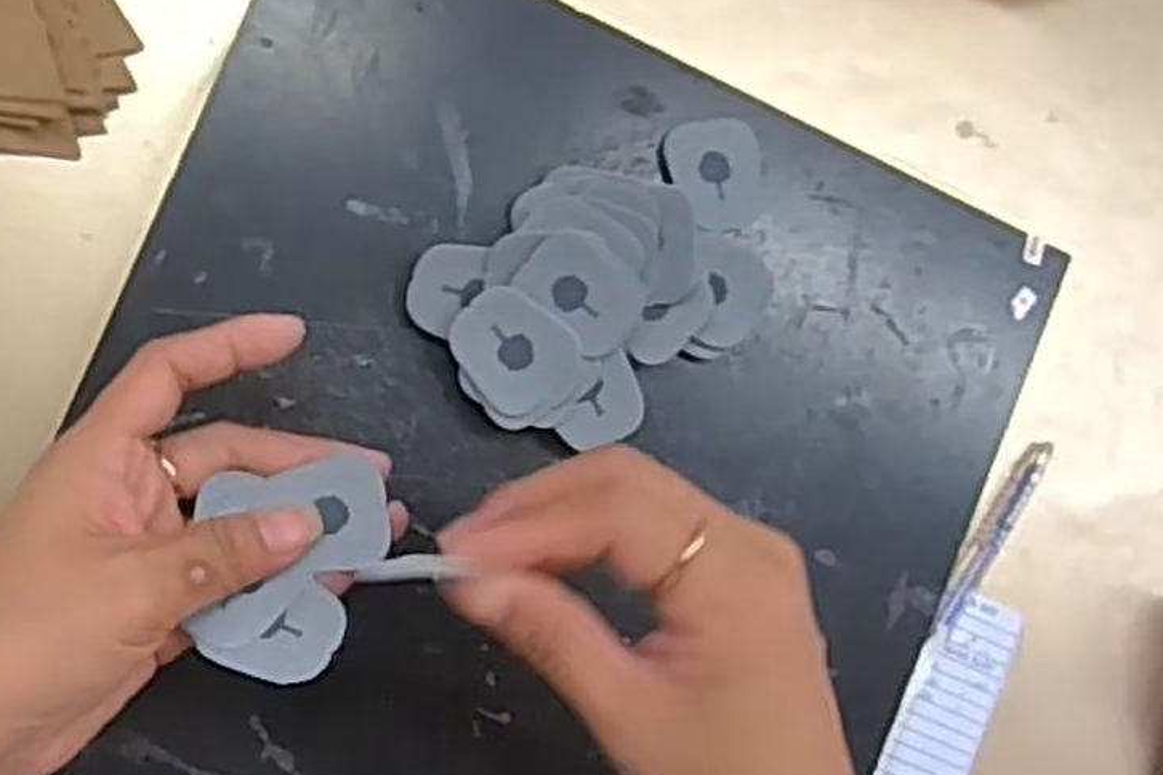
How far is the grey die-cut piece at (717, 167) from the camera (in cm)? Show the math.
Edges: (711, 118), (711, 231)
Physical span ≈ 3.8 cm
Span in pixels = 231 − 118 = 113 px
Focal length ≈ 1200 px
Depth = focal length × physical span ÷ span in pixels = 1200 × 3.8 ÷ 113 = 40.4 cm
